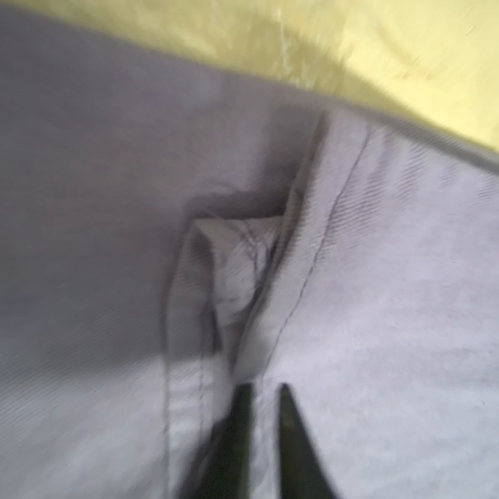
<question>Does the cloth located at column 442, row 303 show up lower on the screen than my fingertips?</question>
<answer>No.</answer>
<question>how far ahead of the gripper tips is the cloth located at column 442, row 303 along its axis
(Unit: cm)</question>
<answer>Around 4.1 centimeters to go.</answer>
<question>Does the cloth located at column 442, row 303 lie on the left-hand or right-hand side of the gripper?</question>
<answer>For the cloth located at column 442, row 303, it's right.</answer>
